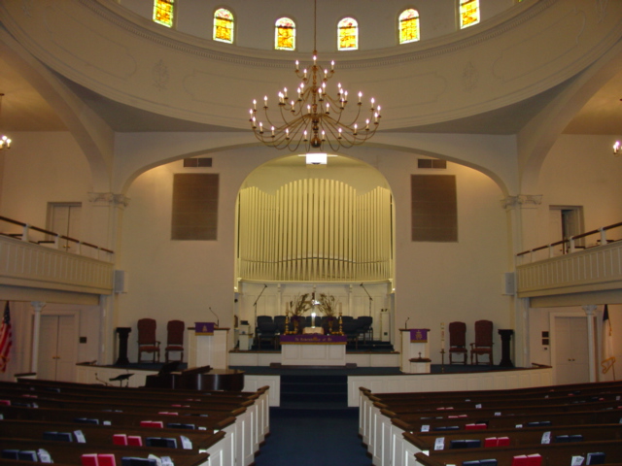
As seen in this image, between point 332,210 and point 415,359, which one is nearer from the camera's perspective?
point 415,359

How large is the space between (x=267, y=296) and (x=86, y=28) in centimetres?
901

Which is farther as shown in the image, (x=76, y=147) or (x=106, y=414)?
(x=76, y=147)

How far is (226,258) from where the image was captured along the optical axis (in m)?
16.0

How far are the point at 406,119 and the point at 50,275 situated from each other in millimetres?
8605

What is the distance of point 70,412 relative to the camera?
5.53 metres

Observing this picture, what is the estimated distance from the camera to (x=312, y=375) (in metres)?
12.7

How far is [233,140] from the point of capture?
48.5ft

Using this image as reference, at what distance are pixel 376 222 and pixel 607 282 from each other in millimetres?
8164

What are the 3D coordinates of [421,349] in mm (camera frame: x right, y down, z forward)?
(2431, 2560, 13109)

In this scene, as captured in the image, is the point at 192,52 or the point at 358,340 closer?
the point at 192,52

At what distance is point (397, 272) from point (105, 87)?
8.54 metres

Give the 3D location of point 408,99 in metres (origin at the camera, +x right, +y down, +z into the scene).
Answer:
(2.35, -3.22, 14.31)

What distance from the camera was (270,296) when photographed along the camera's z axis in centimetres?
1794

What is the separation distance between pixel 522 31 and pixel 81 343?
12.6 m

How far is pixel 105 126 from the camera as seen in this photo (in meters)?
14.4

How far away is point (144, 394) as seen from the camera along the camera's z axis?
7.59 meters

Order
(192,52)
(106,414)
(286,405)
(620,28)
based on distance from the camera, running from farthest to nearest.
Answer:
(192,52)
(286,405)
(620,28)
(106,414)

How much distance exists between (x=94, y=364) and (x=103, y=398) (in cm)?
728

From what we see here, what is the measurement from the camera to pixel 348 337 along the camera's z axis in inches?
648

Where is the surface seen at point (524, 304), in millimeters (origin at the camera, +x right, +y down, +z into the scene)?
(5091, 1705, 14195)

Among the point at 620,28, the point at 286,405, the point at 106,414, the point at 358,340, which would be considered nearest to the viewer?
the point at 106,414

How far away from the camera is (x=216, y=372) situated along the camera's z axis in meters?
10.2
